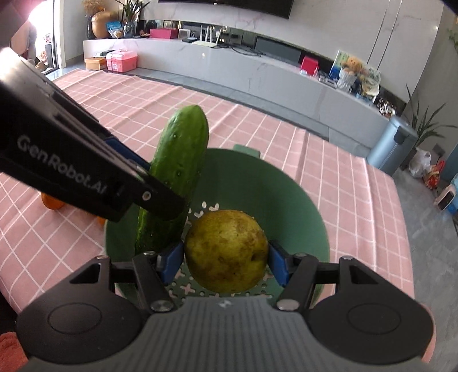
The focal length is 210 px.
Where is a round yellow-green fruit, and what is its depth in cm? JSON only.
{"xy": [226, 250], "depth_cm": 11.8}
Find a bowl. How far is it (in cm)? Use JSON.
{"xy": [258, 183], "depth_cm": 24.9}
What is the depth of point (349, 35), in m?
1.087
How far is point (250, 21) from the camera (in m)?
1.329
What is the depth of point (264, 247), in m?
0.128
